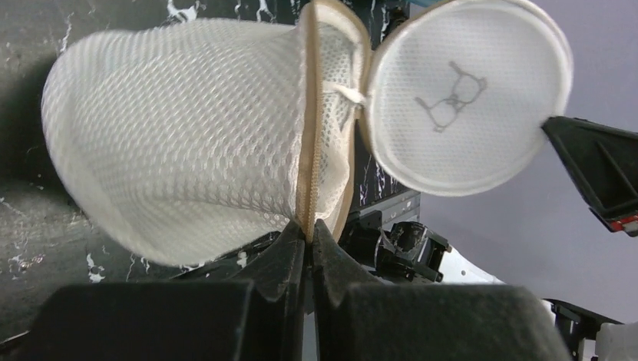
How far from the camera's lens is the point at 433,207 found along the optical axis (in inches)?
30.12

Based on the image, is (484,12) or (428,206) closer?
(484,12)

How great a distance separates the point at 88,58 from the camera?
202 millimetres

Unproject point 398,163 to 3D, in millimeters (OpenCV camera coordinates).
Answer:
(70, -15, 293)

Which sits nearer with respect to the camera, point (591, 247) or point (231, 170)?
point (231, 170)

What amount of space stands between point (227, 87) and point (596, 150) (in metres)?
0.273

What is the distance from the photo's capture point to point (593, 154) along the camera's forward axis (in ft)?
0.838

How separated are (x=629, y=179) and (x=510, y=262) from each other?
490 mm

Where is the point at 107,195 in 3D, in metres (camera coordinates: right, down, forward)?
(-0.124, 0.009, 0.191)

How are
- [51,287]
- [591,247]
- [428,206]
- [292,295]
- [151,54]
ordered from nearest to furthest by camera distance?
1. [292,295]
2. [151,54]
3. [51,287]
4. [591,247]
5. [428,206]

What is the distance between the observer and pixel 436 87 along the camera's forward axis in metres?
0.278

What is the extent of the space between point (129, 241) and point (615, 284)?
0.751m

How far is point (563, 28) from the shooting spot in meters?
0.566

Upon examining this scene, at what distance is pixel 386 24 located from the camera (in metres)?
0.589

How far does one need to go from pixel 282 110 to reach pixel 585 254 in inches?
27.24

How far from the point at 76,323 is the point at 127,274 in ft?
0.964

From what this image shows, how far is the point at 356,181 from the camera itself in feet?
1.833

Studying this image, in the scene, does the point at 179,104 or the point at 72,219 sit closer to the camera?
the point at 179,104

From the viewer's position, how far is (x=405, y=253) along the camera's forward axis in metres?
0.459

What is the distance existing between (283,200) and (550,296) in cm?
71.8

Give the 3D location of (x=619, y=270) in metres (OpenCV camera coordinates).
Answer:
(0.517, 0.155, 0.571)

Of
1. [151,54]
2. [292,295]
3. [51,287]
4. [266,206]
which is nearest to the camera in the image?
[292,295]

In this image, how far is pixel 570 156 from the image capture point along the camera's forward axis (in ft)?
0.858
